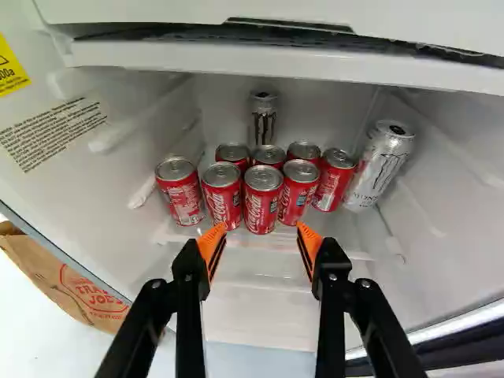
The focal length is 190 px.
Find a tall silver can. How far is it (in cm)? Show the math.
Position in the image: (380, 166)
Endpoints: (365, 209), (398, 121)
Size in pixels = sqrt((398 - 365)^2 + (209 - 121)^2) = 94 px
Real size ≈ 14.8 cm
Depth = focal length * real size / size in pixels = 190 * 14.8 / 94 = 29.9 cm
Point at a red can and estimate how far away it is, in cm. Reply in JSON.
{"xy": [180, 193], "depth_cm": 26.3}
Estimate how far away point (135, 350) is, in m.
0.085
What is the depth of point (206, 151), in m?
0.468
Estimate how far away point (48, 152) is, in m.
0.142
